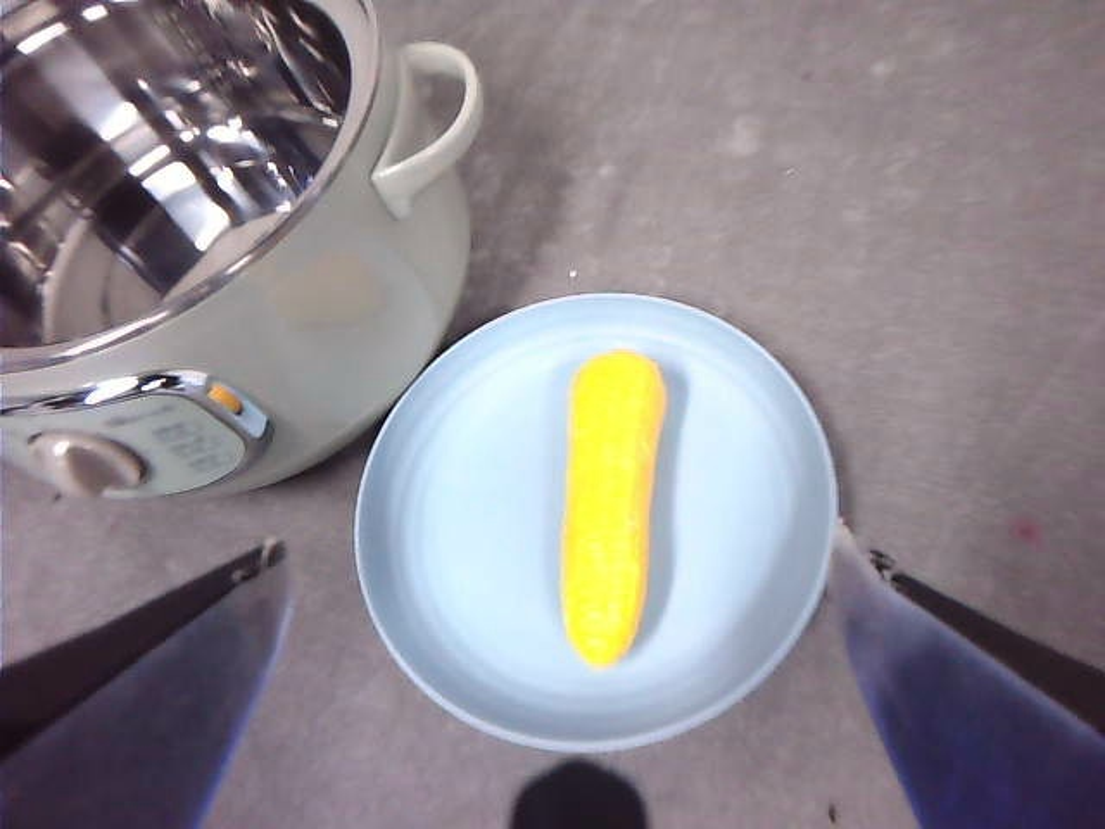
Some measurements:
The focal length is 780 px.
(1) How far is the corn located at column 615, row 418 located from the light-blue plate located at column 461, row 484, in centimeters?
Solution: 8.4
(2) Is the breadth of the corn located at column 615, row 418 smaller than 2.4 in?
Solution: Yes.
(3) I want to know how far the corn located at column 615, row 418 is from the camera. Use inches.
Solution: 12.5
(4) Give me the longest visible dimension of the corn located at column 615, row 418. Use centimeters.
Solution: 12.9
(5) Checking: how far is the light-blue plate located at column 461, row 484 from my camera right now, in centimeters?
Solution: 35.7
